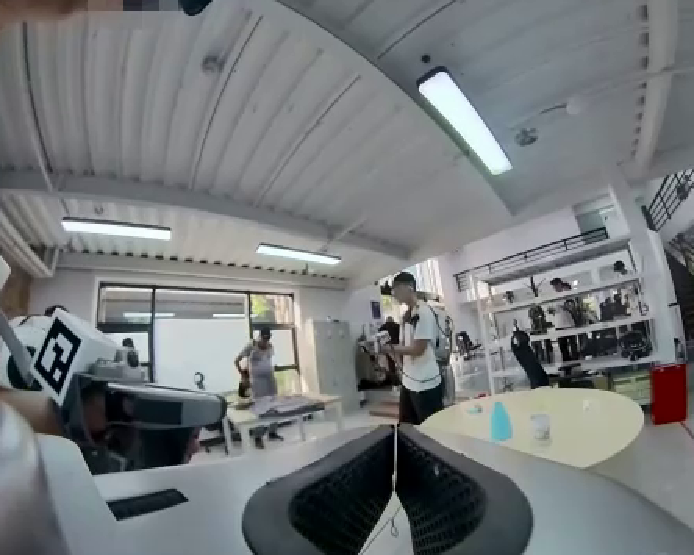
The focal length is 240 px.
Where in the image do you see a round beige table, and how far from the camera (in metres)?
(596, 436), 0.379 metres

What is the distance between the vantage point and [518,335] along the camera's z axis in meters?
1.894

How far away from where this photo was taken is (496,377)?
8.044 feet

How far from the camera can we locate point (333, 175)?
7.843 ft

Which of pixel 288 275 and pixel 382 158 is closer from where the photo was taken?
pixel 382 158

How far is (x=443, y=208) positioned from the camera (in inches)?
118.76

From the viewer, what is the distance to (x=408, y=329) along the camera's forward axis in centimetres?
165.3

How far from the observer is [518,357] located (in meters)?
1.780

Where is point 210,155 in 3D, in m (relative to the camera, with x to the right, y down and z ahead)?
(-1.221, -1.085, 1.936)

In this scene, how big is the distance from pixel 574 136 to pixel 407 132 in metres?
1.748

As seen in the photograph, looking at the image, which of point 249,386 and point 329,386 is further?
point 329,386

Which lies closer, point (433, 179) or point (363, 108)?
point (363, 108)

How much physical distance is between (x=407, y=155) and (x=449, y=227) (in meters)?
1.800

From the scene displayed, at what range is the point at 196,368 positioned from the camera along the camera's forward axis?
3763 mm

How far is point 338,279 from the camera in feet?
18.414

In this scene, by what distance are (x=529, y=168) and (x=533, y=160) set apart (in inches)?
5.74

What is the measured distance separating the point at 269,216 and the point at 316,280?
2.598 meters

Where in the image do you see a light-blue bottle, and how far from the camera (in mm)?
(499, 421), 643 mm

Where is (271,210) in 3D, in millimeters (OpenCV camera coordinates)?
(-908, -804, 2826)
